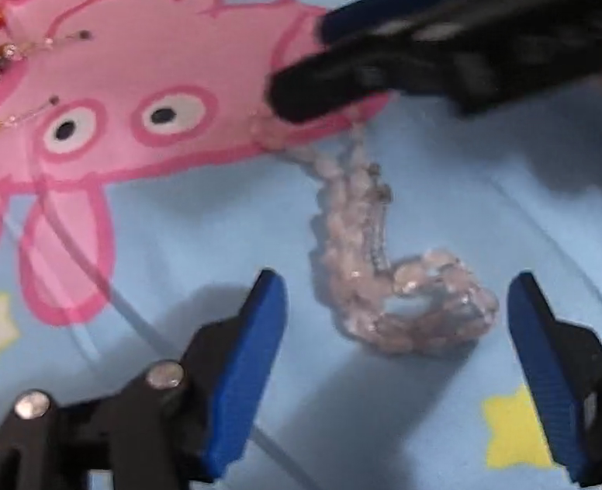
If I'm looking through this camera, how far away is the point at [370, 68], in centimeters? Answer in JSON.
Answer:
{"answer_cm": 11.7}
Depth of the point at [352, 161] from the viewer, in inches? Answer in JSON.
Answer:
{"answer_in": 6.1}
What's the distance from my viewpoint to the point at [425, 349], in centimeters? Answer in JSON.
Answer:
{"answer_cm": 12.3}
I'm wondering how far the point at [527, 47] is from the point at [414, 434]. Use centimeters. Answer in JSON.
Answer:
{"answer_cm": 9.4}
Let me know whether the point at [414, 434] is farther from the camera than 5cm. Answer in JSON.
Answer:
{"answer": true}
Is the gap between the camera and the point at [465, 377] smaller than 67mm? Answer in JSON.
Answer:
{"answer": false}
